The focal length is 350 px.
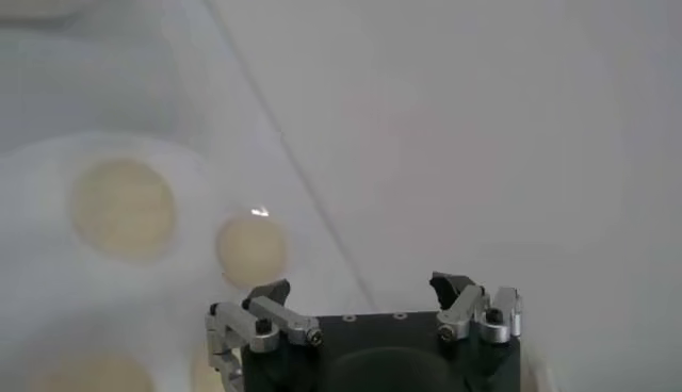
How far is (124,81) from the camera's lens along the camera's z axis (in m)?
0.392

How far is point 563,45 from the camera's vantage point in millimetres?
424

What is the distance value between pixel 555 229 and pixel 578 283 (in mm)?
84

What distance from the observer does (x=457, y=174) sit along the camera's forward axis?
0.508 m

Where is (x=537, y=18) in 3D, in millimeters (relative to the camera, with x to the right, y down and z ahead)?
(238, -226, 427)

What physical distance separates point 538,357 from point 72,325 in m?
0.556

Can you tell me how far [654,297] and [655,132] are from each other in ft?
0.699

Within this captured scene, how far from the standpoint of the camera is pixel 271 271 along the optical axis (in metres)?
0.439

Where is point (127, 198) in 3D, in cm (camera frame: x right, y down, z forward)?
(-20.0, -0.4, 32.2)

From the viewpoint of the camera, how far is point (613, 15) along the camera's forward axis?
0.401 meters

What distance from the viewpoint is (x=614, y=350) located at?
485 mm

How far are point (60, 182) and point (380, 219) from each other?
0.413m

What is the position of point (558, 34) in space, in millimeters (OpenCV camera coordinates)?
(261, -204, 423)

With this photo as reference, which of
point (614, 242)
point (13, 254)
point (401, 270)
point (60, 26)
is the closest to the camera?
point (13, 254)

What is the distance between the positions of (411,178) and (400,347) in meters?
0.413

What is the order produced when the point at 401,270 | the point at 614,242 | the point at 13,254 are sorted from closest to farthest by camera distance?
the point at 13,254 < the point at 614,242 < the point at 401,270

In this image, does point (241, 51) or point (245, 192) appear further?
point (241, 51)

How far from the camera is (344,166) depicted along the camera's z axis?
57.3 centimetres

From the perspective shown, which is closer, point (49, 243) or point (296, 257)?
point (49, 243)

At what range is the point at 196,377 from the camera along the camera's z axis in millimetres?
299

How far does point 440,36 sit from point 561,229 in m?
0.308

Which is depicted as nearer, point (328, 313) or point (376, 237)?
point (328, 313)

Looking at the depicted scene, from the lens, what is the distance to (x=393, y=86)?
512 millimetres
